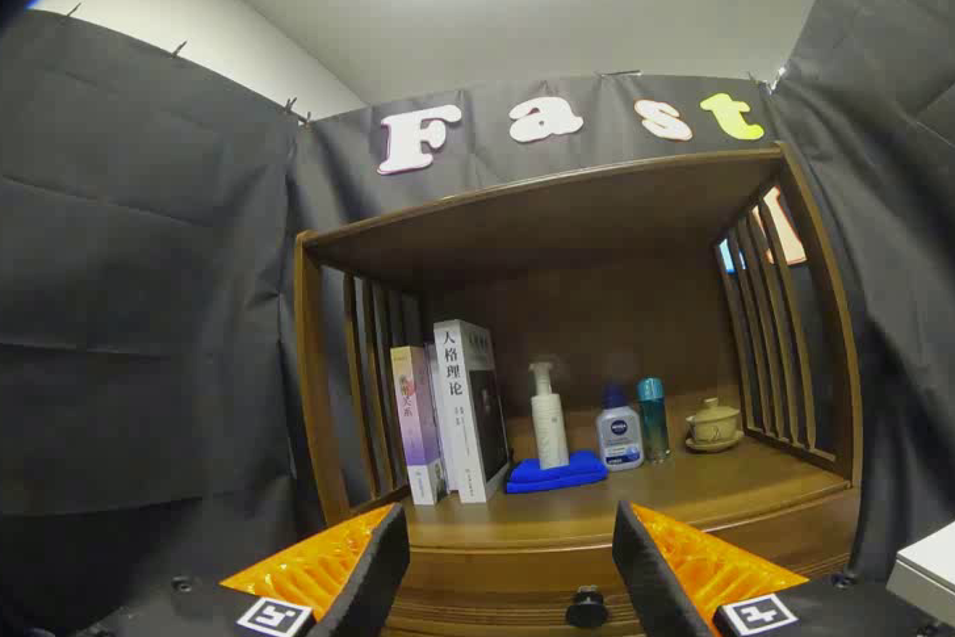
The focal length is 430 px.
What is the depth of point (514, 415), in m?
0.759
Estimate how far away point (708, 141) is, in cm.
115.9
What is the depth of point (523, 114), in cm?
126.2
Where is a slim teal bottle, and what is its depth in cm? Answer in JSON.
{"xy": [649, 392], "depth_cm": 63.1}
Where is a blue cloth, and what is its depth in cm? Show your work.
Position in the image: (586, 470)
Opposite edges: (507, 479), (603, 464)
Size in the image = √((603 − 507)² + (479 − 464)²) = 97 px
Actual size ≈ 14.0 cm
Depth = focal length × actual size / size in the image = 430 × 14.0 / 97 = 62.1 cm
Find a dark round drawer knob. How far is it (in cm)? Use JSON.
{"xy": [586, 615], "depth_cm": 28.5}
